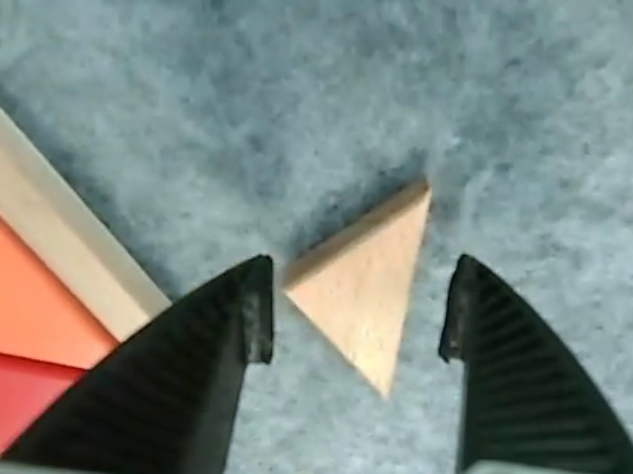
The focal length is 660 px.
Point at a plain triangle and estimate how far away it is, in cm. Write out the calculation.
Location: (370, 286)
Endpoints: (290, 264), (410, 289)
Apparent size = √((410 - 290)² + (289 - 264)²) = 123 px
Actual size ≈ 2.4 cm
Distance from the camera = focal length × actual size / apparent size = 660 × 2.4 / 123 = 12.9 cm
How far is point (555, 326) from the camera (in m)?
0.14
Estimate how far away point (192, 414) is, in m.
0.09
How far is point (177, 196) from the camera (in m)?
0.13
